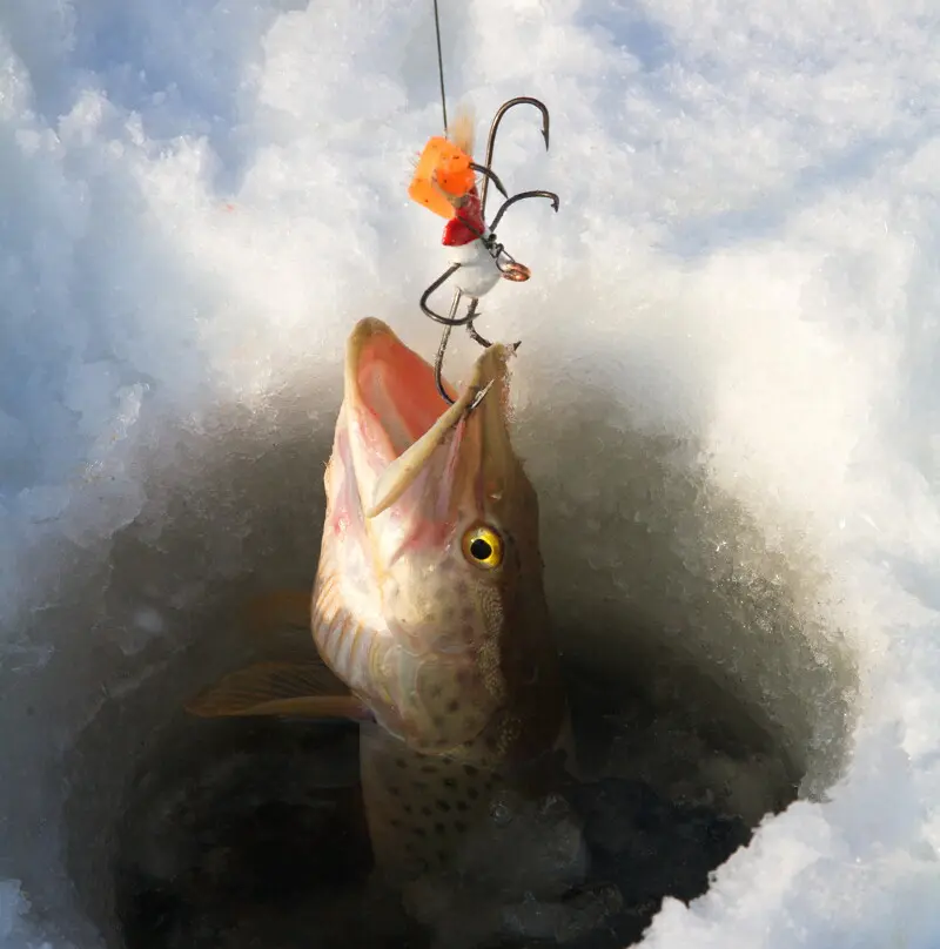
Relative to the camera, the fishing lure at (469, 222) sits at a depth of 367 mm.
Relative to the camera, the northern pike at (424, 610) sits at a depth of 425 mm.
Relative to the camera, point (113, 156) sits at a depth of 477 mm.
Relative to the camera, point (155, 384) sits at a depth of 454 mm.
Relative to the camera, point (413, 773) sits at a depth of 477 mm.
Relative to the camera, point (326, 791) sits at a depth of 542 mm.
